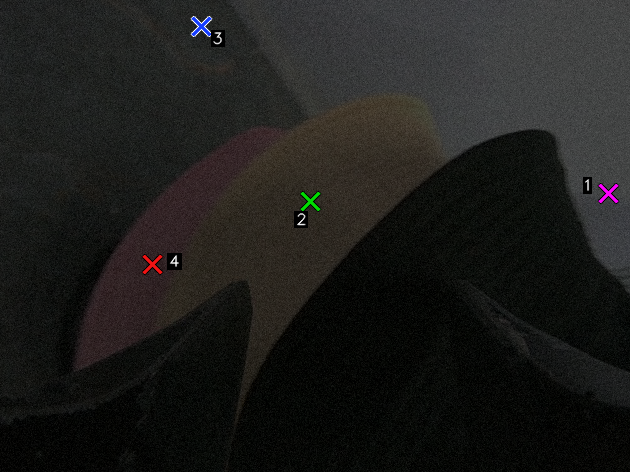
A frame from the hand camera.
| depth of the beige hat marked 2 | 210 mm |
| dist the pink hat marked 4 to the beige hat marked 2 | 77 mm |
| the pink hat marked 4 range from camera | 227 mm |
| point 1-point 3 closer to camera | point 3 |
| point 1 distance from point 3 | 612 mm |
